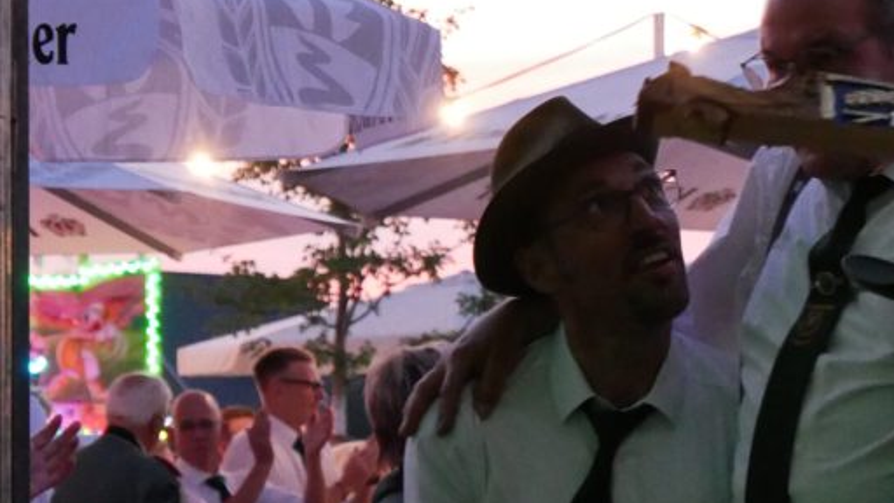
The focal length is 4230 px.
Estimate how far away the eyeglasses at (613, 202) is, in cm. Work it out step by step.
Edge pixels: (564, 207), (674, 206)
Physical size ~ 12.3 cm
Size in the image = sqrt((674 - 564)**2 + (207 - 206)**2) = 110 px
Distance = focal length * physical size / size in the image = 4230 * 12.3 / 110 = 473.0 cm
